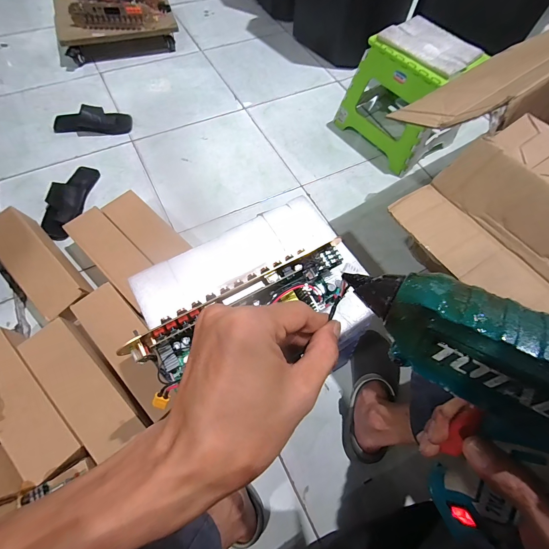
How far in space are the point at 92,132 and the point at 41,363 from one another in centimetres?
73.2

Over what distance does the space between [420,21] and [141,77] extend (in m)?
0.918

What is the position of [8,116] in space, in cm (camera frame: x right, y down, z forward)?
(-85.0, -50.6, 94.4)

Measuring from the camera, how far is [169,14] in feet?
3.539

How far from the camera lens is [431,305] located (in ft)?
0.508

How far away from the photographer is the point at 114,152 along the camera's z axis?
2.983ft

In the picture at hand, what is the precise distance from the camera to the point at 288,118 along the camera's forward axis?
1.013 metres

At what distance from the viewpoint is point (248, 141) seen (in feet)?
3.147

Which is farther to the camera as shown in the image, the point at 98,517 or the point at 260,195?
the point at 260,195

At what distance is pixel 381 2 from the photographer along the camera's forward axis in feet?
3.234

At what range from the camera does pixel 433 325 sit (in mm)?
155

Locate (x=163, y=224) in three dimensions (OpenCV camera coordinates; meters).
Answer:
(-0.271, -0.122, 0.720)

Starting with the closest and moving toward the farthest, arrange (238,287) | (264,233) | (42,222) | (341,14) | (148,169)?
1. (238,287)
2. (264,233)
3. (42,222)
4. (148,169)
5. (341,14)

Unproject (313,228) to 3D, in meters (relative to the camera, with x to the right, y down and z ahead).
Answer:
(0.059, -0.070, 0.443)

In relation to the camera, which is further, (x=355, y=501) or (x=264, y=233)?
(x=355, y=501)

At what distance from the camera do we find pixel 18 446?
0.510 metres

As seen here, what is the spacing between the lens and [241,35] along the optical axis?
1.222m

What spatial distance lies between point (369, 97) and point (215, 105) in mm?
526

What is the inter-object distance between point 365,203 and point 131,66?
98.5cm

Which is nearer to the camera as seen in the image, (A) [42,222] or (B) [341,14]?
(A) [42,222]

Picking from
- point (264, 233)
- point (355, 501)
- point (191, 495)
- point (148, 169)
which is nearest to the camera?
point (191, 495)

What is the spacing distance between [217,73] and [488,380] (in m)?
1.289

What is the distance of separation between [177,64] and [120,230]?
80.9cm
